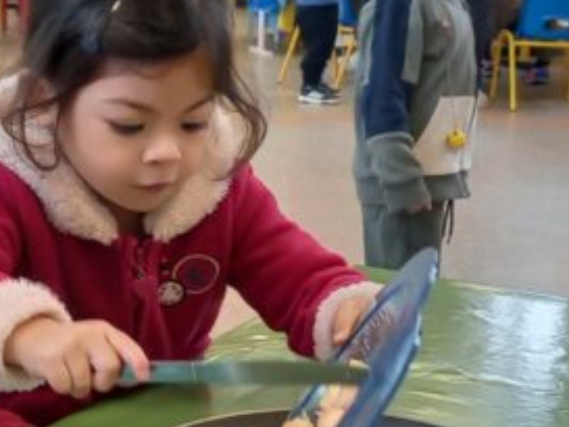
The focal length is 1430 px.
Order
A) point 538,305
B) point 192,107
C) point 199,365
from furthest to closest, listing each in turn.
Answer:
point 538,305, point 192,107, point 199,365

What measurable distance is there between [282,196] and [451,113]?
2170 mm

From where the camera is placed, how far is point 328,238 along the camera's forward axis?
4.27m

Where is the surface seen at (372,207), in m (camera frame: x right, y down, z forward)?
(0.17, -0.01, 2.68)

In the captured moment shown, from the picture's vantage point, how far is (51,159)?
138cm

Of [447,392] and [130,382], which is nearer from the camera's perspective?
[130,382]

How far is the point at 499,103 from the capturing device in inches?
270

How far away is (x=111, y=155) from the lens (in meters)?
1.30

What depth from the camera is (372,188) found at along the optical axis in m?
2.63

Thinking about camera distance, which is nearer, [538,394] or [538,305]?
[538,394]

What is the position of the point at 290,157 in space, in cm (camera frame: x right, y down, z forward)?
(3, -21, 544)

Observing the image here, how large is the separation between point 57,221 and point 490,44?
532 centimetres

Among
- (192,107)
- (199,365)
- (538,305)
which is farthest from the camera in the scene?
(538,305)

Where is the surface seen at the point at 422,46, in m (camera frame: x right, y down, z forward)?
(0.25, -0.30, 2.55)

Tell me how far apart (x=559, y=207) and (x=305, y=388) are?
3.61 m

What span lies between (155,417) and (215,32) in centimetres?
35

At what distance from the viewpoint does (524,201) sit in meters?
4.87

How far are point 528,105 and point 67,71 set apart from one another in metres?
5.71

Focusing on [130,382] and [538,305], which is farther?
[538,305]

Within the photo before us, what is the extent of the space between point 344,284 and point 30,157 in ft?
1.12

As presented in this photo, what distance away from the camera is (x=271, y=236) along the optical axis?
1.52 meters

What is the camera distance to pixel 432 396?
136cm

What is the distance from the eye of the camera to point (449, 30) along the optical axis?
2.57m
